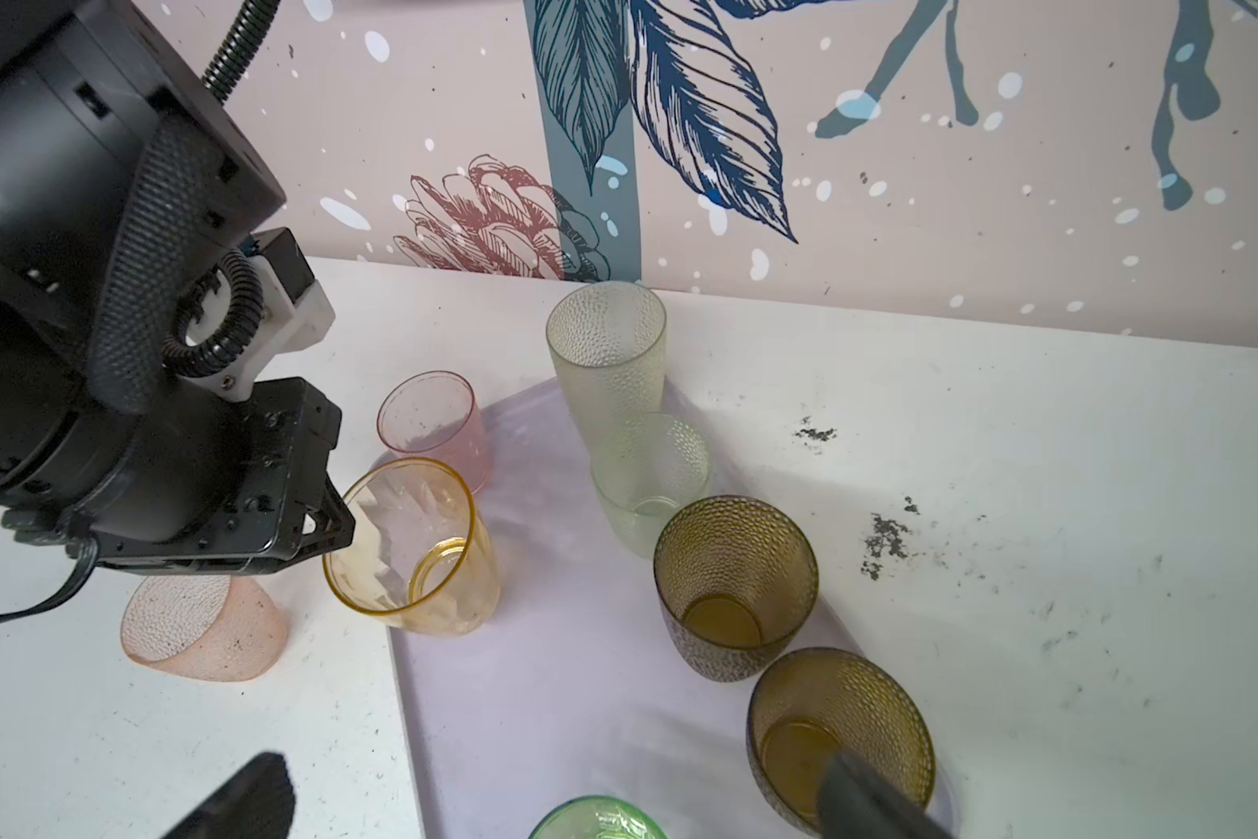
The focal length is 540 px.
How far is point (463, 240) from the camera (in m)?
0.610
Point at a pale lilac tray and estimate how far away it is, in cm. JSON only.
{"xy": [560, 705], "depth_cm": 33.7}
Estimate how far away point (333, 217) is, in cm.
65.9
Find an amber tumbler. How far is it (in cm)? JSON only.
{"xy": [826, 702], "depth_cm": 28.1}
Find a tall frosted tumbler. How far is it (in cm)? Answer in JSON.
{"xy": [608, 316], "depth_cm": 38.8}
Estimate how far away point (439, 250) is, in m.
0.634
